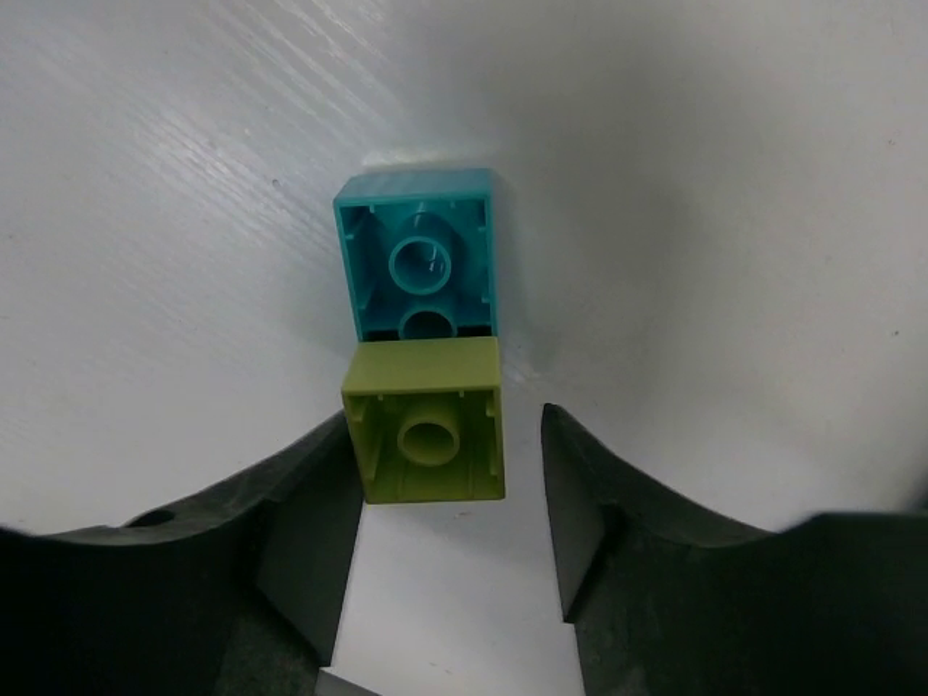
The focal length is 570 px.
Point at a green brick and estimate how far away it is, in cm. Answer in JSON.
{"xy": [421, 399], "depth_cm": 11.9}
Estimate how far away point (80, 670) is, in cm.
4.7
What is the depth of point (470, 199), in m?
0.12
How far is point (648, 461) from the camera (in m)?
0.18
